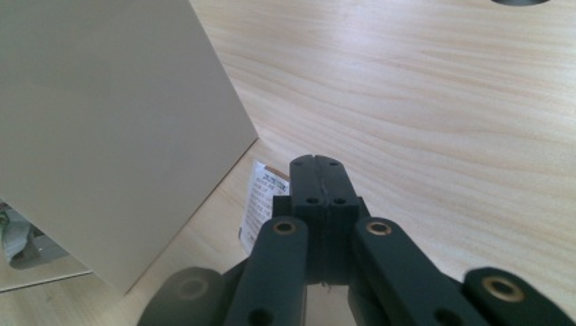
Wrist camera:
From the camera, how far is the table at x=442, y=102? A rough figure will do.
Answer:
Roughly 18cm.
What is the distance between the camera and point x=314, y=254? A rough figure will do.
Answer:
It's roughly 8cm from the lens.
Estimate the camera's range to point x=564, y=88. A rough figure will do.
Answer:
It's 17cm away.
Check which of point x=15, y=30 and point x=508, y=264 is farther from the camera.
Answer:
It would be point x=508, y=264.
Estimate the camera's range to point x=334, y=190. A rough figure will do.
Answer:
I'd estimate 9cm.
Where along the depth axis is point x=156, y=15, counting from the camera? A rough figure will do.
Answer:
Point x=156, y=15 sits about 12cm away.
Report the depth value at point x=34, y=31. A rough figure will do.
Answer:
It's about 10cm away.
what is distance between point x=15, y=30 and the table at x=442, y=102
A rough figure will do.
Answer:
20cm or so.
